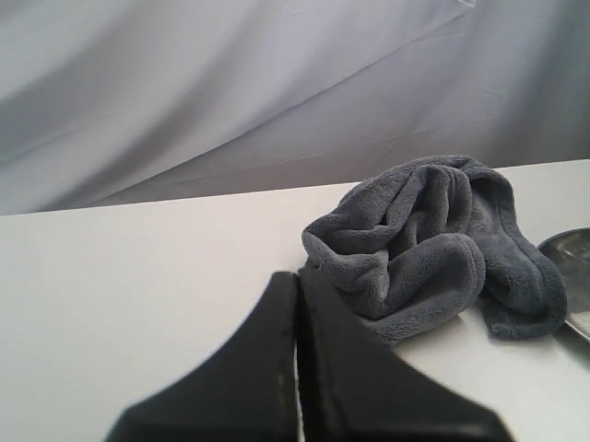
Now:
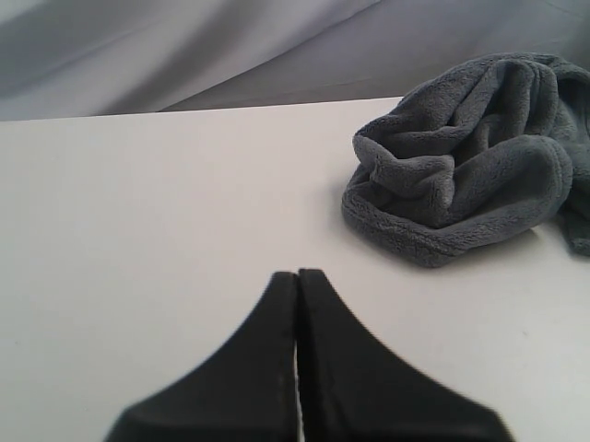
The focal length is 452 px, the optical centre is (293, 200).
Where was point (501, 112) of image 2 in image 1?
[425, 210]
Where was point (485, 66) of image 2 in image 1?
[409, 171]
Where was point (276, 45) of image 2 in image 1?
[234, 127]
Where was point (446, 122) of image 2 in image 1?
[379, 221]
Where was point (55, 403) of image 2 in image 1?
out of view
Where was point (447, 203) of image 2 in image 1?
[382, 297]
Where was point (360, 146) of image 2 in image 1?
[308, 243]
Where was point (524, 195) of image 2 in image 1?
[446, 287]
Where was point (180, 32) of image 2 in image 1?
[142, 118]
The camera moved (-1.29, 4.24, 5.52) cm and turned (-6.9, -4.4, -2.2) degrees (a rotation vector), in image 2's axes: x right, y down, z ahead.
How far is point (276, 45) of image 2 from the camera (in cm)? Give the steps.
In image 1: (234, 127)
Lens distortion: small
Corrected for the turn = (234, 127) rotated by (6.9, 4.4, 2.2) degrees = (272, 69)
Parallax in y = 69 - 45 = 24 px
Pixels from centre = 69 - 200 = -131 px
Depth = (focal length · move down - pixels from centre · move ahead) / parallax = (452 · 4.24 - (-131) · 5.52) / 24 = (1916.48 - (-723.12)) / 24 = 2639.6 / 24 = 110.0 cm
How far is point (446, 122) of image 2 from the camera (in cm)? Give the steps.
In image 1: (379, 221)
Lens distortion: small
Corrected for the turn = (379, 221) rotated by (6.9, 4.4, 2.2) degrees = (416, 170)
Parallax in y = 170 - 122 = 48 px
Pixels from centre = 170 - 200 = -30 px
Depth = (focal length · move down - pixels from centre · move ahead) / parallax = (452 · 4.24 - (-30) · 5.52) / 48 = (1916.48 - (-165.6)) / 48 = 2082.08 / 48 = 43.4 cm
